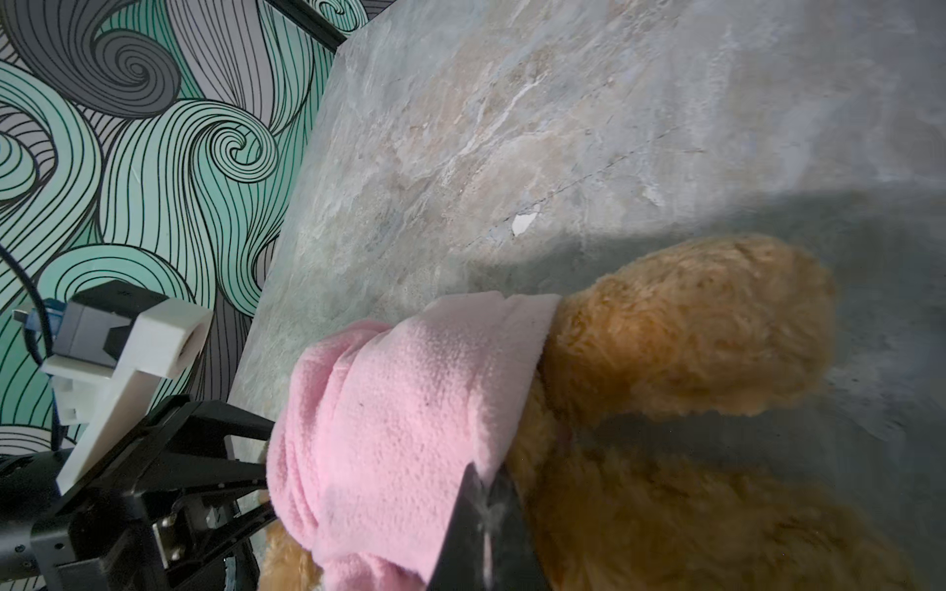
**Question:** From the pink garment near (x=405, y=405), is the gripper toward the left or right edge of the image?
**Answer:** right

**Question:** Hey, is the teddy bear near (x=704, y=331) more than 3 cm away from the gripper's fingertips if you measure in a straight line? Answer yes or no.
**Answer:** yes

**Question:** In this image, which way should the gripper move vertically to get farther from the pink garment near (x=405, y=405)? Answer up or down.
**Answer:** down

